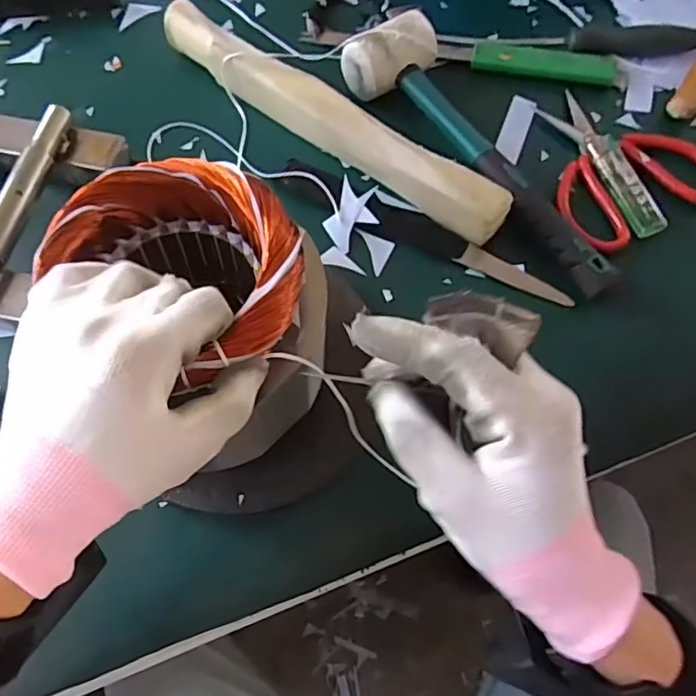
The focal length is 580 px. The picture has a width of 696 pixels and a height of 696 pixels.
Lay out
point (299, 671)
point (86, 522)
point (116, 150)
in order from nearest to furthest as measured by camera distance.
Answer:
point (86, 522), point (116, 150), point (299, 671)

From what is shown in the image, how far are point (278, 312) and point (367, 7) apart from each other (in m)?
0.415

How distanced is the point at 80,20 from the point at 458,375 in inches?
21.41

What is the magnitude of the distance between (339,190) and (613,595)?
1.087 ft

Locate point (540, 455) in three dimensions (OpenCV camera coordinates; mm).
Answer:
(69, 41, 218)

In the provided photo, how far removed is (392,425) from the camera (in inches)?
9.58

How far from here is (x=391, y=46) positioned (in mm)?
483

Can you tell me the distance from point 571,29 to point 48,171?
1.472 ft

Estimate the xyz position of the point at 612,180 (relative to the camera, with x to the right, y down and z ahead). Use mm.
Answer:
(196, -123, 473)

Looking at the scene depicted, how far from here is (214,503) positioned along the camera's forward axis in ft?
1.154

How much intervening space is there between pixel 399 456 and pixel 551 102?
1.297 feet

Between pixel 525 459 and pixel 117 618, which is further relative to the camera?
pixel 117 618

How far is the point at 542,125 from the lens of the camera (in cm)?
50.6

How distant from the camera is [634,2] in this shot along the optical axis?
0.568m

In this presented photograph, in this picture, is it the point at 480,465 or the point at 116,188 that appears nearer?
the point at 480,465

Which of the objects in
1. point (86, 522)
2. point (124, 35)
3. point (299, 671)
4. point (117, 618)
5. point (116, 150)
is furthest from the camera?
point (299, 671)

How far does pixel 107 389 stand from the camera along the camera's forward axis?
212 mm

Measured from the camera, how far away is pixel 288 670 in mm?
935

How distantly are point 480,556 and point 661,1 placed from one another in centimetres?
55.0

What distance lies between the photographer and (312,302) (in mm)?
307

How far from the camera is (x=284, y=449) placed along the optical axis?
362mm

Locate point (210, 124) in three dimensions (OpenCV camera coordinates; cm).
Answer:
(-12.0, -18.8, 50.2)

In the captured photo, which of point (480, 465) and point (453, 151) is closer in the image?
point (480, 465)
